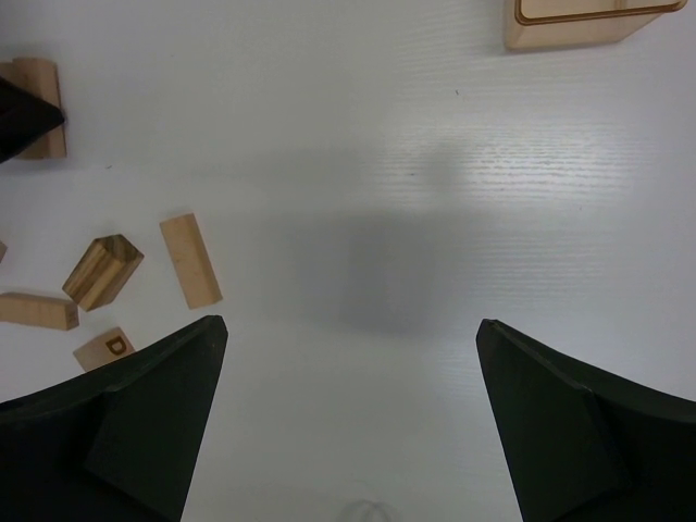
- Determine whether the surface at 483,289 is located at a distance greater than 57 centimetres from the camera.
A: No
B: Yes
- A
- Depth reading at the surface at 415,197?
A: 61.5 centimetres
B: 121.2 centimetres
C: 238.9 centimetres
D: 31.2 centimetres
- D
- Say which is nearer to the lens: the surface at 517,402 or the surface at 102,151.
A: the surface at 517,402
B: the surface at 102,151
- A
